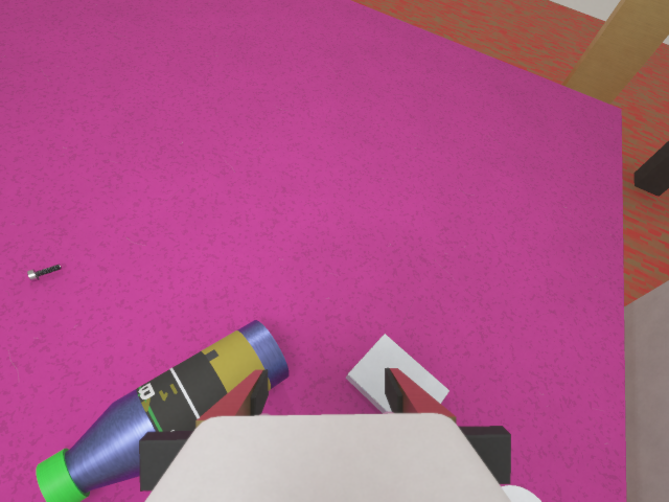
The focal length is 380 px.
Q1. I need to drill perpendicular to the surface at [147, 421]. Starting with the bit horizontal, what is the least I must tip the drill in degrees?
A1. 78

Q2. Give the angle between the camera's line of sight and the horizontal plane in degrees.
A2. 53

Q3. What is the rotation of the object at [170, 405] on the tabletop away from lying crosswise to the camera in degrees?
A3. 38

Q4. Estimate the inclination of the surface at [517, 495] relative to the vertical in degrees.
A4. 90

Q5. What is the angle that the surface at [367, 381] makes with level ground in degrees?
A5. 0

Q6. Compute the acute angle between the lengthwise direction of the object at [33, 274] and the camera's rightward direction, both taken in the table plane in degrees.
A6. 33

